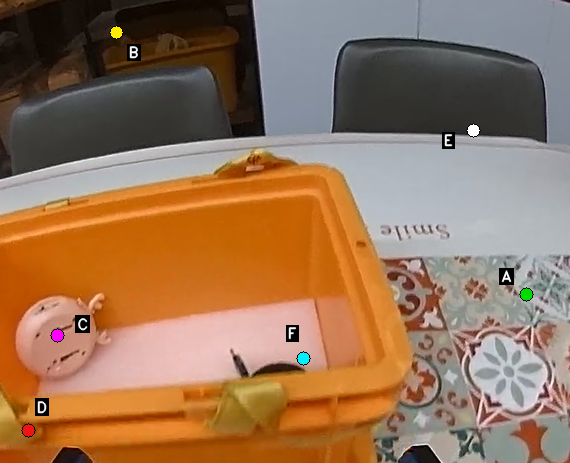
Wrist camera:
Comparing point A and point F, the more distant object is point A.
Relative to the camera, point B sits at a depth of 55in.
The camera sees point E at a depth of 29in.
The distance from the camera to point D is 7in.
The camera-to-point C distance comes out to 13in.
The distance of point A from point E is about 15in.
